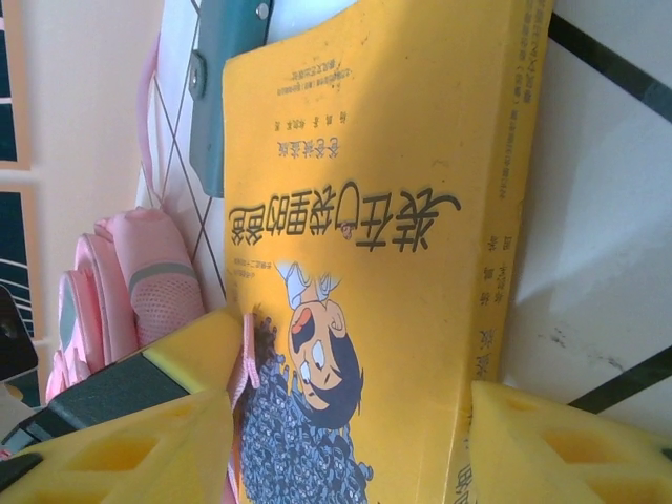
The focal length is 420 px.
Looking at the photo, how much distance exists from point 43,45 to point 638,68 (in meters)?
0.457

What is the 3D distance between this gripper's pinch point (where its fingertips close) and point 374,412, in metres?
0.022

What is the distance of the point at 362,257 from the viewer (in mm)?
113

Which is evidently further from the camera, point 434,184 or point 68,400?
point 68,400

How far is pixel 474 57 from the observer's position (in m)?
0.084

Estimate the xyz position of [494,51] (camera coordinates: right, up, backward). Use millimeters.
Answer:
(31, 40, -81)

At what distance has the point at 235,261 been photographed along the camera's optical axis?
182 mm

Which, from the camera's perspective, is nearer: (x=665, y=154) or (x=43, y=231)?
(x=665, y=154)

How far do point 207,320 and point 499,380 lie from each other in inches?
4.49

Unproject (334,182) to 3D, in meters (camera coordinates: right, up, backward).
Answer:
(0.000, 0.022, -0.123)

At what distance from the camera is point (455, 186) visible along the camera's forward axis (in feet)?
0.290

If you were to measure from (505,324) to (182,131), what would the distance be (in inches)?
11.52

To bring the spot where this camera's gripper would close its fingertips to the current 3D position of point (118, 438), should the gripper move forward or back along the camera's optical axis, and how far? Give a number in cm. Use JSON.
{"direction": "back", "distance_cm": 2.3}

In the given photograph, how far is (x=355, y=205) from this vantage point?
0.376ft

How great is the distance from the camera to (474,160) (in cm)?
8.5

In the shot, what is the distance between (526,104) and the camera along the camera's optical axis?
0.268 feet

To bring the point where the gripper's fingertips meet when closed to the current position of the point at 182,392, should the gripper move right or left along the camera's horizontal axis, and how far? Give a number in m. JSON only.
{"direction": "left", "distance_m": 0.056}

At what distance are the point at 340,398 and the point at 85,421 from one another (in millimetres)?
89

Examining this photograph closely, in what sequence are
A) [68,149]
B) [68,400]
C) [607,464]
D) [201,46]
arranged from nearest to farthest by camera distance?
[607,464]
[68,400]
[201,46]
[68,149]

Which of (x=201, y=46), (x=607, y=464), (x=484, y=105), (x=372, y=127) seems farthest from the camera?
(x=201, y=46)

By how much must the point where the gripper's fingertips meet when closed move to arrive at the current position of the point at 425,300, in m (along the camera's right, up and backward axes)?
(0.019, 0.024, -0.003)

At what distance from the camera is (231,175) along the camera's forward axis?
0.182 metres

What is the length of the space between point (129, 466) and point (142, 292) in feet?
0.669

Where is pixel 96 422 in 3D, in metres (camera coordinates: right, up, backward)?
(-0.082, -0.057, -0.140)

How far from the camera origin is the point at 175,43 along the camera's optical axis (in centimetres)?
32.3

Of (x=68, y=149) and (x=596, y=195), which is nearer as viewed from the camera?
(x=596, y=195)

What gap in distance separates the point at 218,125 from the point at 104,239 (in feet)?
0.592
